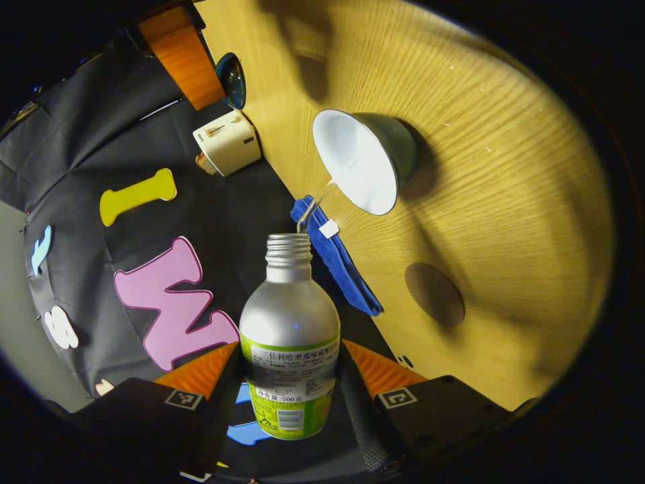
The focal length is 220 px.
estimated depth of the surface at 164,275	44.8 centimetres.
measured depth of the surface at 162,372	34.4 centimetres.
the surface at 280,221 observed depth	60.4 centimetres.
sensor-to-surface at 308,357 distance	9.5 centimetres.
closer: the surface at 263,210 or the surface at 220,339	The surface at 220,339.
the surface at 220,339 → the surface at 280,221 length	40.1 centimetres.
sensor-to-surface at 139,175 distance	46.9 centimetres.
